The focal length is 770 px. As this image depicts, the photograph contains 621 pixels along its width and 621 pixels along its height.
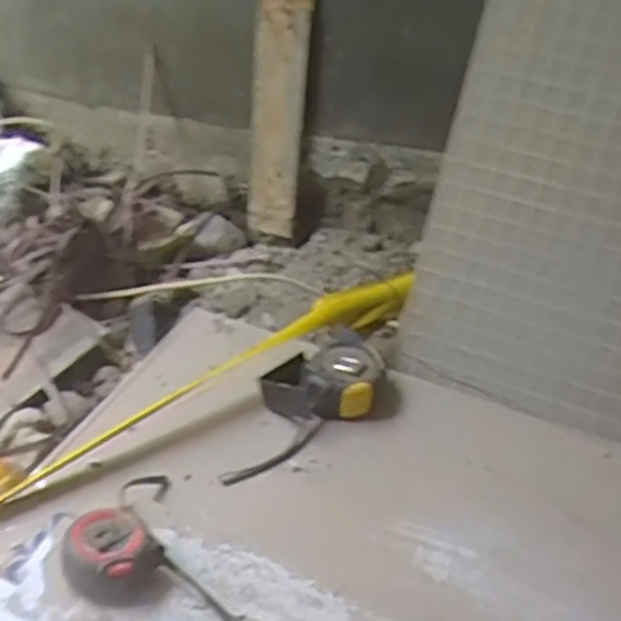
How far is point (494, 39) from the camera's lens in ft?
2.588

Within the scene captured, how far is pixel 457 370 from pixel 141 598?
1.408 ft

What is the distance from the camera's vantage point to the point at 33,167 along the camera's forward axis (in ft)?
3.584

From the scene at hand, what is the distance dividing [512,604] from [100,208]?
76.2 centimetres

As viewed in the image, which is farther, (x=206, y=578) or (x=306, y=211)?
(x=306, y=211)

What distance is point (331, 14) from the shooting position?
3.071ft

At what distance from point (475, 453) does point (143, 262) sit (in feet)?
1.707

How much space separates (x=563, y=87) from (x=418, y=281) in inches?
9.73

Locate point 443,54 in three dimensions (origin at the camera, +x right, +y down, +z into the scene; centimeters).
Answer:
(14.9, -28.9, 86.4)

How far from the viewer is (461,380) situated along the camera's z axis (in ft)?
2.685

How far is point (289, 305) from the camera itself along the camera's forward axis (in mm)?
963

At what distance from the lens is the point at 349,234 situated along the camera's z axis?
1.089m

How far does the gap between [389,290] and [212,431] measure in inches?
10.24

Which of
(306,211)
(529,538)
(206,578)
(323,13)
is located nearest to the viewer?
(206,578)

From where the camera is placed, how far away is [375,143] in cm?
100.2

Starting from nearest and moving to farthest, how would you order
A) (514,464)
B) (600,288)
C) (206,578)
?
(206,578)
(514,464)
(600,288)

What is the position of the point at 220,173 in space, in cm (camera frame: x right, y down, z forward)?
(-13.1, -19.9, 111.9)

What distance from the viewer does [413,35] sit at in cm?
88.2

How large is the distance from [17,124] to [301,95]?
0.471 m

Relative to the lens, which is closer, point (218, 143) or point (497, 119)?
point (497, 119)

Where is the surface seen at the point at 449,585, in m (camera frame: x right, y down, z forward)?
(0.106, 0.208, 0.589)

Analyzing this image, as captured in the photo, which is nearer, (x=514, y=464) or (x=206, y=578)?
(x=206, y=578)

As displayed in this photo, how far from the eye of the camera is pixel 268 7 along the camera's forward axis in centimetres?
94.5
